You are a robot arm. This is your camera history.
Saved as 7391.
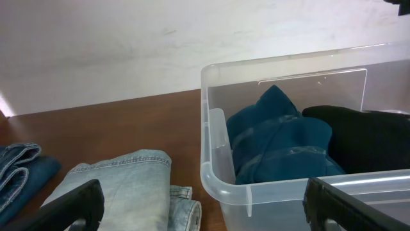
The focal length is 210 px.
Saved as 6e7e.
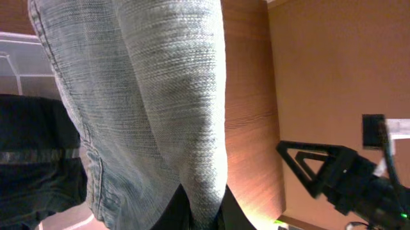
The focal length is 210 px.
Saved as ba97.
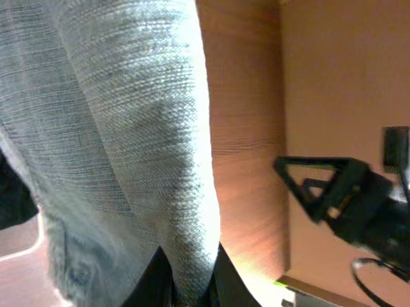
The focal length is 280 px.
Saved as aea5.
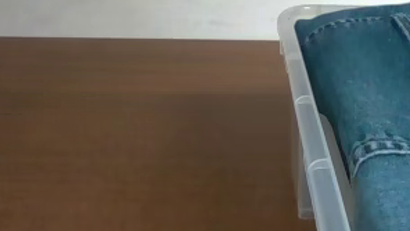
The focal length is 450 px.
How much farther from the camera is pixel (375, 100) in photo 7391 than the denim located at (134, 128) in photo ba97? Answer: 325 mm
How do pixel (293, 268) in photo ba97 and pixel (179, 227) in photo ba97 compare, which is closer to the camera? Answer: pixel (179, 227) in photo ba97
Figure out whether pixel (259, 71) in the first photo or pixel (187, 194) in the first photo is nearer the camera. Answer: pixel (187, 194) in the first photo
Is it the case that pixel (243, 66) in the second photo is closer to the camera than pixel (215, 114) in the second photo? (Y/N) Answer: N
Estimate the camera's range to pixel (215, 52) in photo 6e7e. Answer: 75 mm
